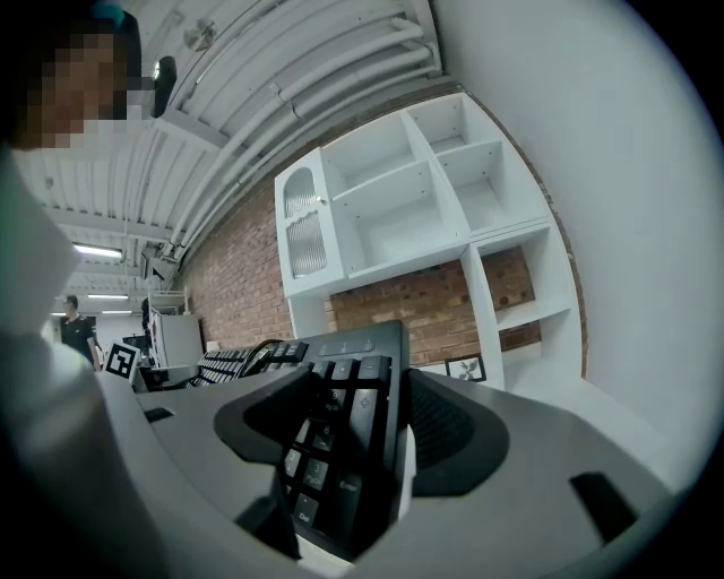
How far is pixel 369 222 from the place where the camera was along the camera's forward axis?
2.681 ft

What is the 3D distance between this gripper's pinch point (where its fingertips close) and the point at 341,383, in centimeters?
1.3

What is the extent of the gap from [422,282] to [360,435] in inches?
30.23

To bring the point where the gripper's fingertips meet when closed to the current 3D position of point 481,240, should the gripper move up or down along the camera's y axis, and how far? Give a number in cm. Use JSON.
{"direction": "up", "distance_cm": 18.4}

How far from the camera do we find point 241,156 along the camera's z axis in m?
1.05

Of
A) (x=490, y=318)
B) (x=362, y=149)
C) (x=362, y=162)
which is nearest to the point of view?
(x=490, y=318)

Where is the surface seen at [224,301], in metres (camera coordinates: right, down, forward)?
(-1.448, 0.162, 1.524)

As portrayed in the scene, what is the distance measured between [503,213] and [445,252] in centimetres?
41.4

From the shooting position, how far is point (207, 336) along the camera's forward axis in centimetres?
173.6

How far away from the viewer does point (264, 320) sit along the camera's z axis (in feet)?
4.00

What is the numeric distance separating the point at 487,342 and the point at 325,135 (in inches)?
66.16

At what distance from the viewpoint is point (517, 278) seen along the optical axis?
603mm

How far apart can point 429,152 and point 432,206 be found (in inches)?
10.06

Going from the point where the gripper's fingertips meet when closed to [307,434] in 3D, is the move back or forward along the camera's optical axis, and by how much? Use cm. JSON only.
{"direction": "back", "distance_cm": 2.1}

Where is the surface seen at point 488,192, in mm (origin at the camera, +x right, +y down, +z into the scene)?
(570, -419, 603)

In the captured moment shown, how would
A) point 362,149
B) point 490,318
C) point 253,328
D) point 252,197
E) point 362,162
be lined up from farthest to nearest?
1. point 252,197
2. point 253,328
3. point 362,162
4. point 362,149
5. point 490,318

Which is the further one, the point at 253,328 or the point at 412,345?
the point at 253,328

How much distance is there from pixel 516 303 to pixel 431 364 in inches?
19.01

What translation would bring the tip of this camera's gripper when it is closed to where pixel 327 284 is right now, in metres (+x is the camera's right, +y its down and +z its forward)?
(-0.116, -0.060, 0.512)

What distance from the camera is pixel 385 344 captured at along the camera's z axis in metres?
0.11

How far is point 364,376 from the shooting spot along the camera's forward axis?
97 millimetres

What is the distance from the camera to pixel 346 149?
0.69m

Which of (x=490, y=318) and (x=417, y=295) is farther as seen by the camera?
(x=417, y=295)

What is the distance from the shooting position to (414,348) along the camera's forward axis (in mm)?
776

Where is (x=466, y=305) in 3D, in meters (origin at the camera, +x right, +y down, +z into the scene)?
(0.476, 0.089, 0.693)

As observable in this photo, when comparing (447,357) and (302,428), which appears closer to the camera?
(302,428)

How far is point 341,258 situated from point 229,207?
2.02 meters
